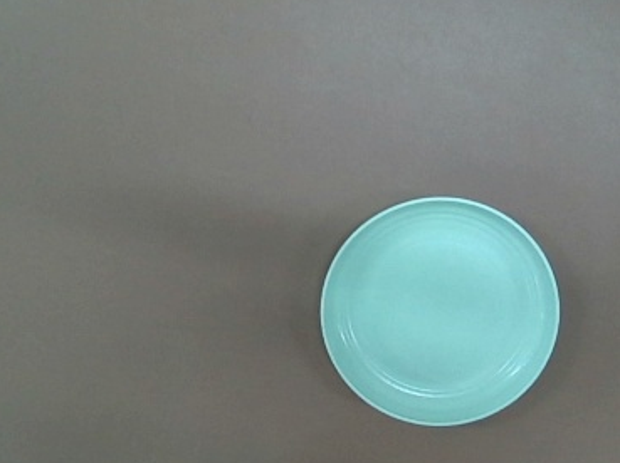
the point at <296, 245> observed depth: 56.4cm
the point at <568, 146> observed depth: 51.8cm
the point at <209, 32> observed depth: 54.6cm
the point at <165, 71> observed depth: 55.7cm
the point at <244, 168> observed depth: 56.0cm
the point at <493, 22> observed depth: 51.2cm
